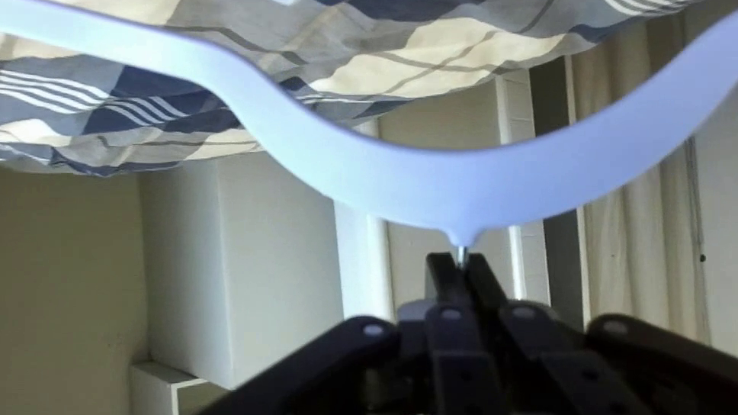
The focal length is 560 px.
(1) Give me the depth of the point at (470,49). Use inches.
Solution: 17.5 inches
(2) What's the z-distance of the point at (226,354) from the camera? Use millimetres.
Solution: 1377 millimetres
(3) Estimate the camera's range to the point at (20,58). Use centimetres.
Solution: 37.3 centimetres
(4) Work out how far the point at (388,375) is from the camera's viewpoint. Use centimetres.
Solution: 11.9 centimetres
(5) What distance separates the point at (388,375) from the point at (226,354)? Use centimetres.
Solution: 134.9 centimetres
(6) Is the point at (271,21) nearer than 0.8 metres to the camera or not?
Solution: yes
